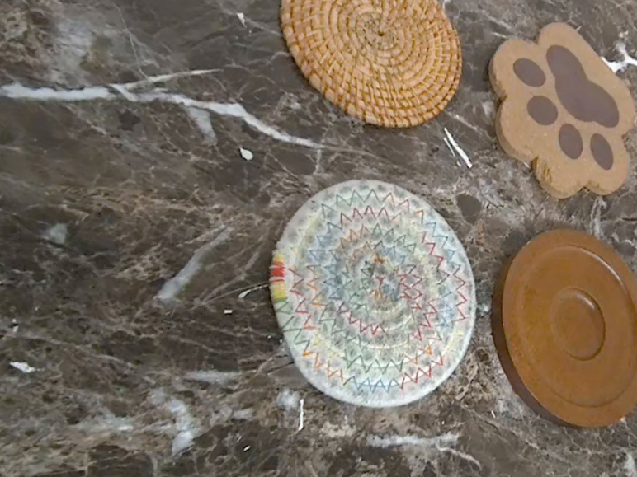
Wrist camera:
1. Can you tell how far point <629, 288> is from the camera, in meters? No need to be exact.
0.31
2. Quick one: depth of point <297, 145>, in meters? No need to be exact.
0.30
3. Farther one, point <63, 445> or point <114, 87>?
point <114, 87>
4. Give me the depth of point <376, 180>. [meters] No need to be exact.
0.29
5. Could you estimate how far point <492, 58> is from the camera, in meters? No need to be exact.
0.34
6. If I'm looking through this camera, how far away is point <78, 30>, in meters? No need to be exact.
0.29
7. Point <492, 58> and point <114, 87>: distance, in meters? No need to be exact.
0.21
